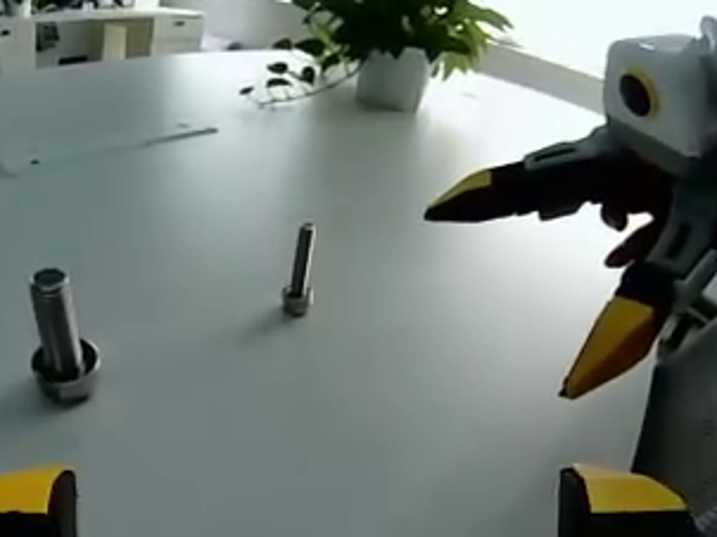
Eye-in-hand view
Question: dist the point at [407, 122] to the point at [616, 3]?
A) 121.8 cm
B) 240.5 cm
C) 61.7 cm
Answer: B

Question: What's the range from the camera to the point at [172, 445]?
A) 6.3 cm
B) 21.7 cm
C) 3.4 cm
D) 11.7 cm
Answer: B

Question: Check whether the distance from the camera to the point at [616, 3] is below 100 cm.
A) No
B) Yes
Answer: A

Question: Camera-to-point at [499, 117] range?
A) 118.5 cm
B) 216.6 cm
Answer: A

Question: Please tell me the depth of the point at [630, 210] as seen from the camera.
A) 13.2 cm
B) 6.6 cm
C) 26.4 cm
D) 3.3 cm
Answer: C

